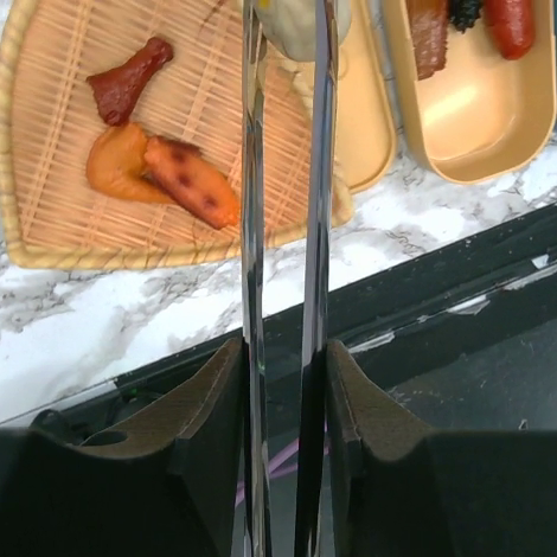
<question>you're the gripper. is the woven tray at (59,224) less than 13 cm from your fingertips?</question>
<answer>No.</answer>
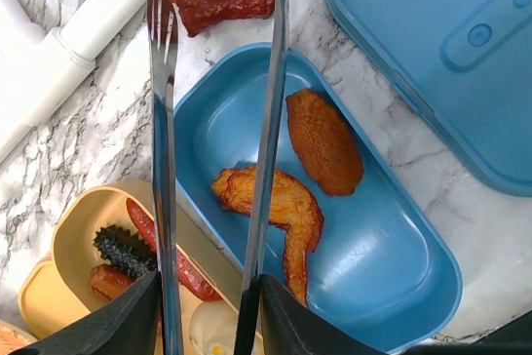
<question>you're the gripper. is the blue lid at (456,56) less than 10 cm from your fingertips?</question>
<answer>No.</answer>
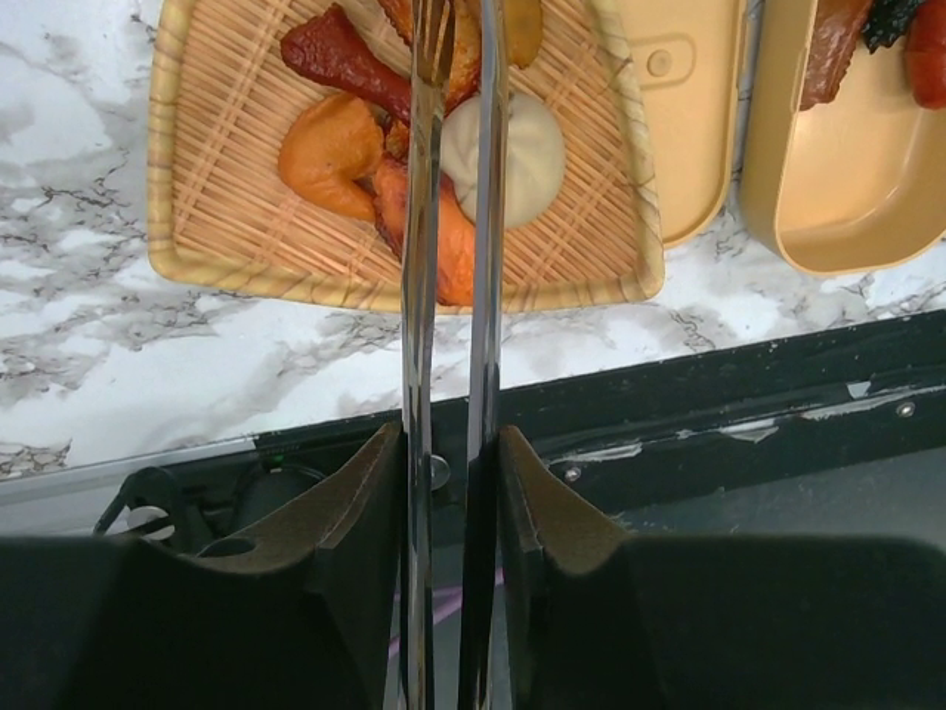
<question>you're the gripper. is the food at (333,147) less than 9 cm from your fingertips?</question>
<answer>No.</answer>
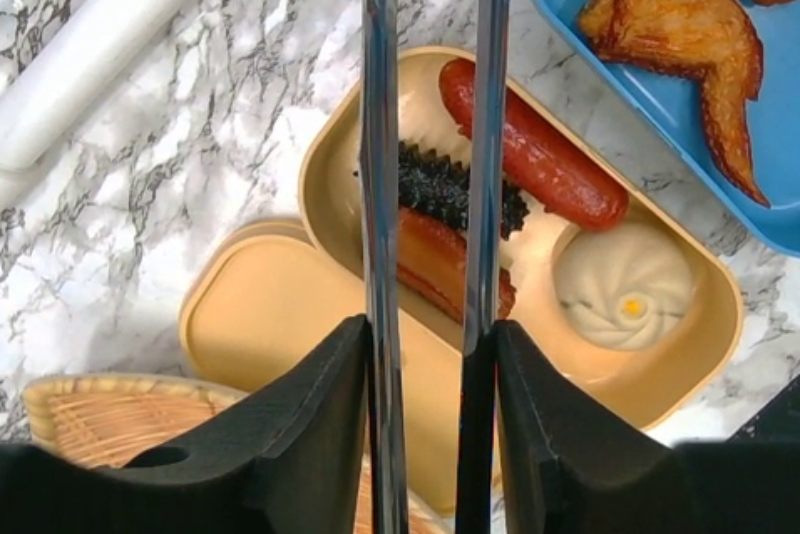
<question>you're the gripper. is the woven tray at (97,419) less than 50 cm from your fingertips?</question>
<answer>Yes.</answer>
